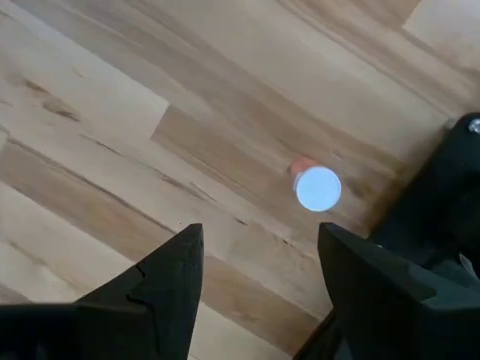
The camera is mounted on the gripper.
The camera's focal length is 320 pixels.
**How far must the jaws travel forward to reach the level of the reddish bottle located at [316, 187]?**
about 8.3 centimeters

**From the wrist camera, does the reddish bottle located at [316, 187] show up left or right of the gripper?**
right

